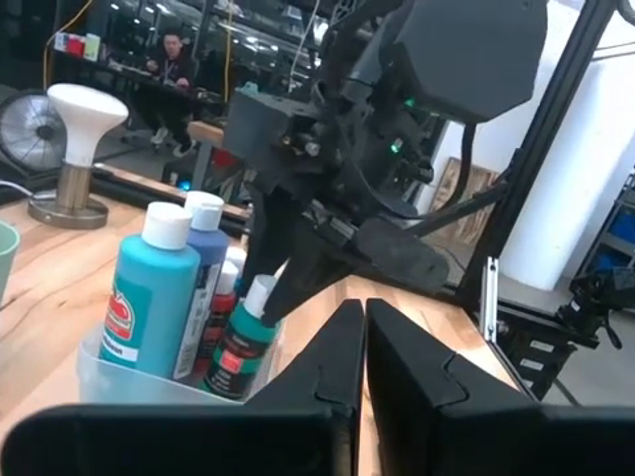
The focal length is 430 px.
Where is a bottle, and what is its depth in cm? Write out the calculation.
Position in the image: (156, 262)
Edges: (132, 368), (173, 204)
Size in pixels = √((173 - 132)² + (368 - 204)²) = 169 px
Actual size ≈ 11.1 cm
Depth = focal length · actual size / size in pixels = 430 · 11.1 / 169 = 28.2 cm
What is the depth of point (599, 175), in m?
3.39
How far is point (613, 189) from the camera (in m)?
3.48
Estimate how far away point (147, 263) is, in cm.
25.7
